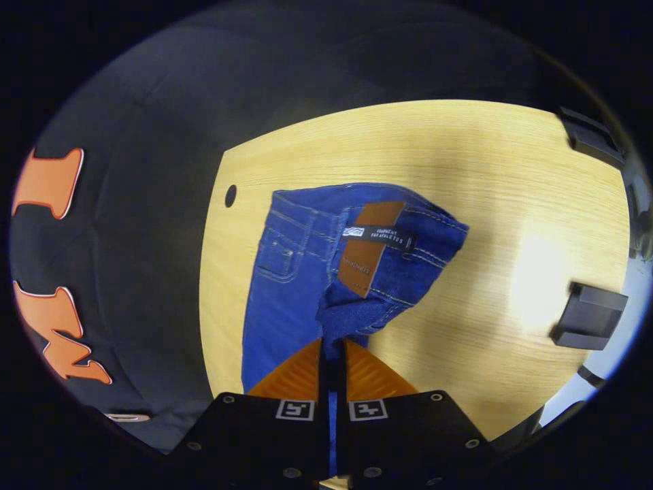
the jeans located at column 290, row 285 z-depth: 11 in
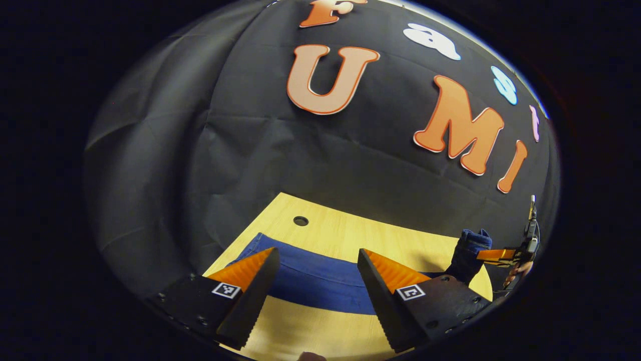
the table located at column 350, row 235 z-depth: 23 in
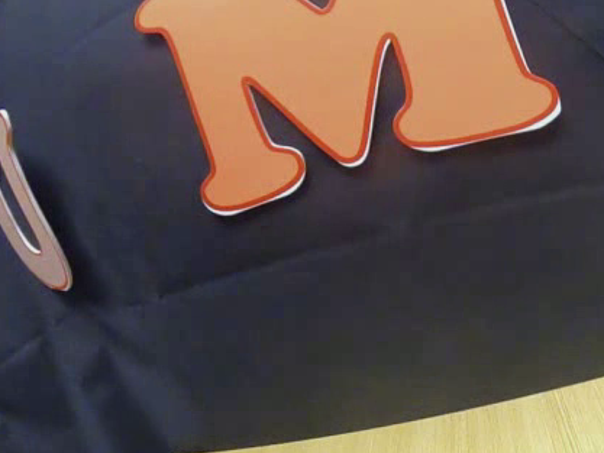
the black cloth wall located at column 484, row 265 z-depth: 18 in
